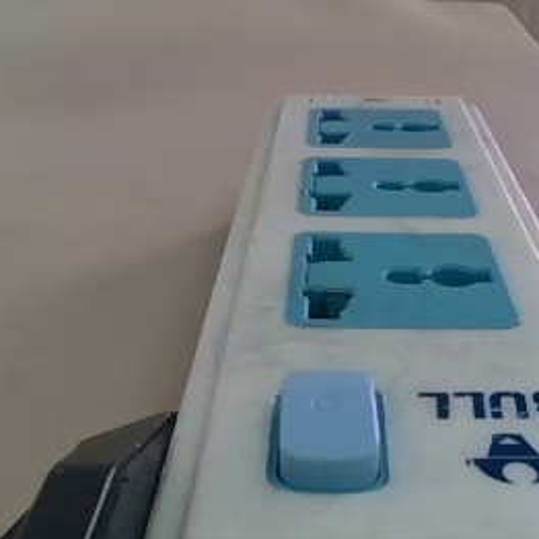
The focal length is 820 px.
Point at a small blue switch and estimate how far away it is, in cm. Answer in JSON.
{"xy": [330, 449], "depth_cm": 8.6}
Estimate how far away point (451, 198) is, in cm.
16.0
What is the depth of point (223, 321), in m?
0.121
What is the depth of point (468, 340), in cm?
11.2
